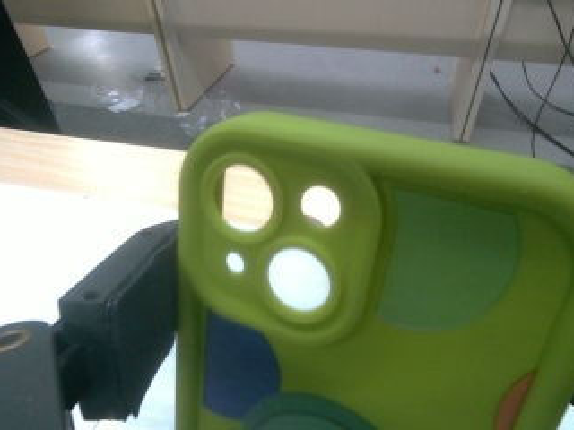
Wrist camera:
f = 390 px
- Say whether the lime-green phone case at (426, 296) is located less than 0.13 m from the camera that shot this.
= Yes.
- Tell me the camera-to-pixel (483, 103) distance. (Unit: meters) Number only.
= 1.67
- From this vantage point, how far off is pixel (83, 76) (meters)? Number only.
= 2.01
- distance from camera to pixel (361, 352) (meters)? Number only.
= 0.08
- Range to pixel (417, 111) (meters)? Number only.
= 1.64
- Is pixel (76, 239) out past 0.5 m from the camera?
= No.
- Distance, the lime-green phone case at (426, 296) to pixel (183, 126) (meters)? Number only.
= 1.65
